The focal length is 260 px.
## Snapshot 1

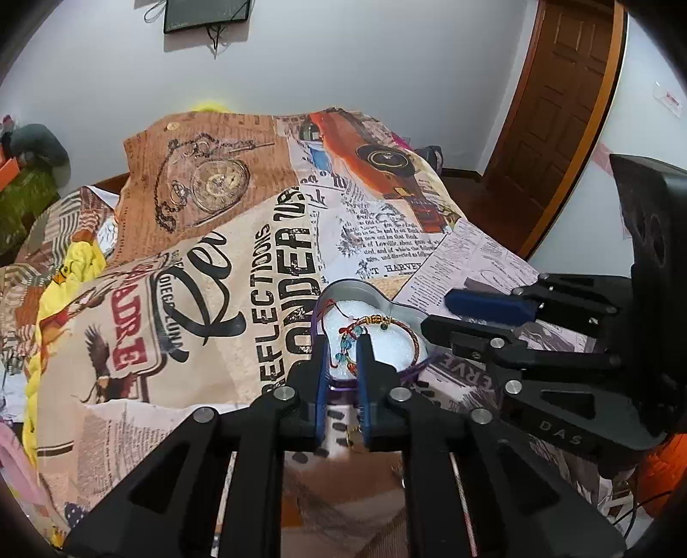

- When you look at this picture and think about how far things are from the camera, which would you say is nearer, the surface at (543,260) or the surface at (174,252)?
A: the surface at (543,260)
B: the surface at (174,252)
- B: the surface at (174,252)
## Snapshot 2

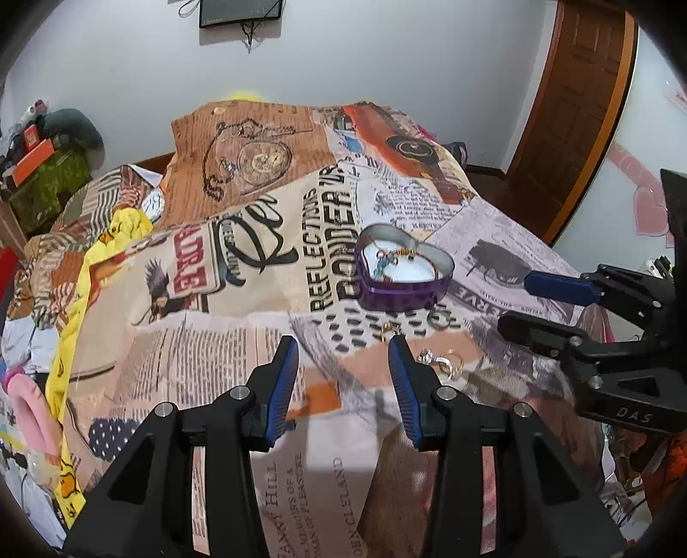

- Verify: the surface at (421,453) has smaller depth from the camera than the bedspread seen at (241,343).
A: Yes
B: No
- A: Yes
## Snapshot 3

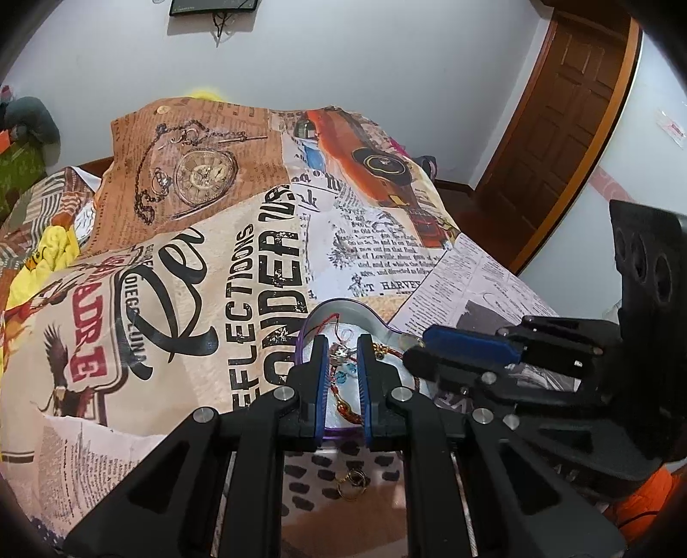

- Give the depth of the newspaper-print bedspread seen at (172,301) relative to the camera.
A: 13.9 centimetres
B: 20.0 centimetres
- B: 20.0 centimetres
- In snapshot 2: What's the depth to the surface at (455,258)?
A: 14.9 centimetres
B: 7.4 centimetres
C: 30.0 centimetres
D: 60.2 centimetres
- C: 30.0 centimetres
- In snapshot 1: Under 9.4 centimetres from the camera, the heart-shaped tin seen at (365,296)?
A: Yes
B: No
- B: No
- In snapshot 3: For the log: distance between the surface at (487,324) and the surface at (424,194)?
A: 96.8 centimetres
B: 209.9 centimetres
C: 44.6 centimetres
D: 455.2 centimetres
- C: 44.6 centimetres
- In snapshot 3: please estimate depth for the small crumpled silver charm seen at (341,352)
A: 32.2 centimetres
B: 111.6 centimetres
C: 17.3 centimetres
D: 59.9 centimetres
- C: 17.3 centimetres
